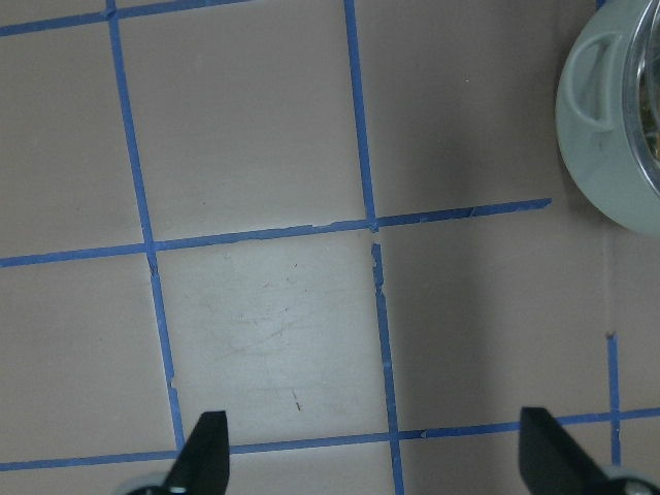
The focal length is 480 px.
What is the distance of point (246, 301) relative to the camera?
51.0 cm

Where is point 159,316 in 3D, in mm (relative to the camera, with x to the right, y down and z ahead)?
(-189, 75, 516)

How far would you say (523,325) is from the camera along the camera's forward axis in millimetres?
504

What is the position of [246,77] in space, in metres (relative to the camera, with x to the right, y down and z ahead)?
(-0.088, -0.169, 0.478)

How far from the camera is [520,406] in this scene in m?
0.517

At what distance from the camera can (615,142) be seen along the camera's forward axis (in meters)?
0.374

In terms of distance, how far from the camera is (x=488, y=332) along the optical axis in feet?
1.662

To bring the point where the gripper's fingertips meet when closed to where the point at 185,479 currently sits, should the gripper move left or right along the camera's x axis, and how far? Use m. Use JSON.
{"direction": "left", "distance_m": 0.047}

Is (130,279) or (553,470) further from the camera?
(130,279)

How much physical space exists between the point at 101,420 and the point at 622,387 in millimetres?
573

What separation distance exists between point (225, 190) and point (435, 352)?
28.1cm

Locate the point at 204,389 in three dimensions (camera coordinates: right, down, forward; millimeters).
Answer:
(-143, 157, 525)

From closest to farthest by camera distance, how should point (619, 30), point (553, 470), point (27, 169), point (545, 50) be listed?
1. point (553, 470)
2. point (619, 30)
3. point (545, 50)
4. point (27, 169)

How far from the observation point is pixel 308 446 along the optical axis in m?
0.531

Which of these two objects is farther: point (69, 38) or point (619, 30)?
point (69, 38)

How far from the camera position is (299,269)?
50.4 cm

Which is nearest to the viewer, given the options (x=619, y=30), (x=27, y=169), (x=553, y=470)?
(x=553, y=470)

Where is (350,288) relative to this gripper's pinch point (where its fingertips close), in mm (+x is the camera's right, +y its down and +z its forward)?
(5, -14, 344)

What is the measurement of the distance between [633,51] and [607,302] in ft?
0.850

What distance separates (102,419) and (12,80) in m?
0.374

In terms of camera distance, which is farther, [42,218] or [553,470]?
[42,218]

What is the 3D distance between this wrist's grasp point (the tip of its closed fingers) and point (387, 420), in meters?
0.390

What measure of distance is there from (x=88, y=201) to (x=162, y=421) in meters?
0.254

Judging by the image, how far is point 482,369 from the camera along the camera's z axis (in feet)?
1.681

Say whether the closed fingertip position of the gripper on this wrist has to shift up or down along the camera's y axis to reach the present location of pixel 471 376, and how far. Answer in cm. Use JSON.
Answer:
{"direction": "down", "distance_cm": 8.2}

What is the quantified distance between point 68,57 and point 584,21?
20.17 inches

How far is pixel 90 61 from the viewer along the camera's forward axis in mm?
481
